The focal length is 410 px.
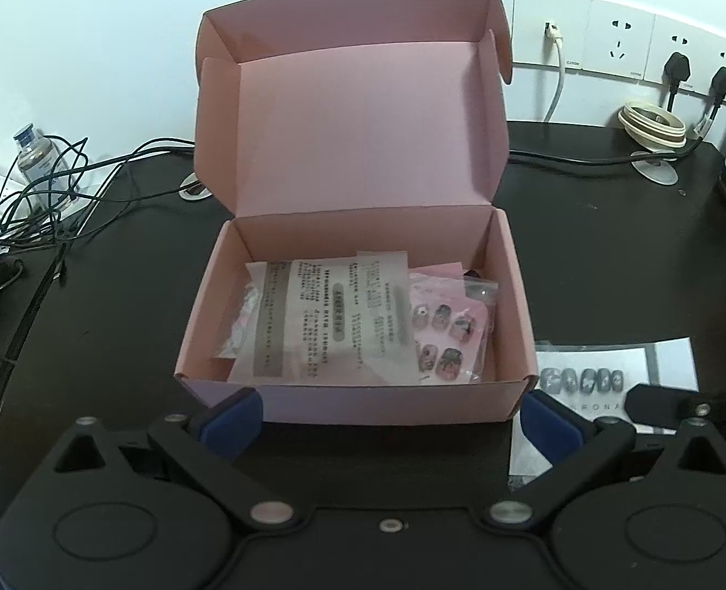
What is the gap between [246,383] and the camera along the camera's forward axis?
0.195 metres

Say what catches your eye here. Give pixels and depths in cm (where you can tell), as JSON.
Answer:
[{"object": "open pink box", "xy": [347, 405], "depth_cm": 19.7}, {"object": "small bottle", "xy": [35, 153]}, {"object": "coiled cable holder", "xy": [653, 126]}]

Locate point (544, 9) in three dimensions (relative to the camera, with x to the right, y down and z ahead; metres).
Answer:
(0.179, -0.294, 0.311)

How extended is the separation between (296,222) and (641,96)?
43.7 cm

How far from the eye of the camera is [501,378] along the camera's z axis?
0.210 m

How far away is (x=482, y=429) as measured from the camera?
0.211 m

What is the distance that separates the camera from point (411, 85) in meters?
0.230

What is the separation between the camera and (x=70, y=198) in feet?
1.572

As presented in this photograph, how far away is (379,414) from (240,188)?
16.5 cm

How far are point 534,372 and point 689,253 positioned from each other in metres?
0.235

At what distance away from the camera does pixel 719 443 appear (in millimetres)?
58

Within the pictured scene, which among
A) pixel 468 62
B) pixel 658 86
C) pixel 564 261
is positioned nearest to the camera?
pixel 468 62

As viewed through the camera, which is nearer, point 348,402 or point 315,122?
point 348,402

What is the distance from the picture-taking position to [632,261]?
0.881ft

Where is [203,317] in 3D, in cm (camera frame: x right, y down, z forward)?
(-8.9, 1.2, 21.5)

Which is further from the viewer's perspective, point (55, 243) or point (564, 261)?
point (55, 243)

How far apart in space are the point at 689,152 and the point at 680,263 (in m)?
0.212

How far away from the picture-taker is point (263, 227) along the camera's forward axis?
261 millimetres
